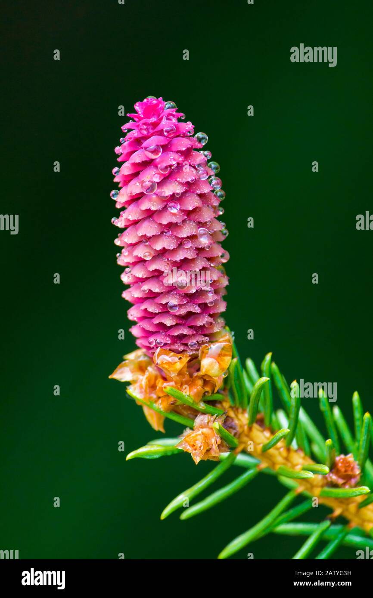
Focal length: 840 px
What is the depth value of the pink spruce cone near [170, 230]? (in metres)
0.135 m
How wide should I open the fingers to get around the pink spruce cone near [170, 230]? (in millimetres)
17 mm
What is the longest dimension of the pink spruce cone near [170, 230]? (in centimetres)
4.1 cm
